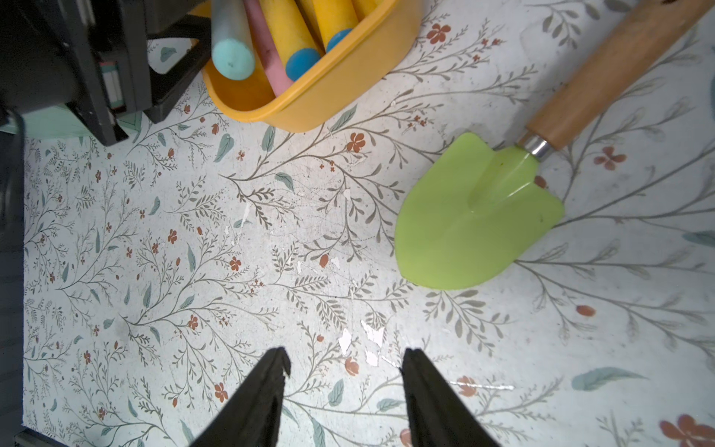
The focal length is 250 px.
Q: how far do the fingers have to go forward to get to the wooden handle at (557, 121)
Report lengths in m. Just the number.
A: 0.079
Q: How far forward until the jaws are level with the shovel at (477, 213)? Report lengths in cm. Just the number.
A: 8.5
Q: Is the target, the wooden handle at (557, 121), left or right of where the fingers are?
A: right
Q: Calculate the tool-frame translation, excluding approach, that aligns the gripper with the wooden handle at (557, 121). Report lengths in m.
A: right 0.111, up 0.071
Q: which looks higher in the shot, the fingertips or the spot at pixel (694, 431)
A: the fingertips
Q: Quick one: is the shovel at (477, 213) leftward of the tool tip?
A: no
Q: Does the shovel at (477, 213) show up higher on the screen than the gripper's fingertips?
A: yes
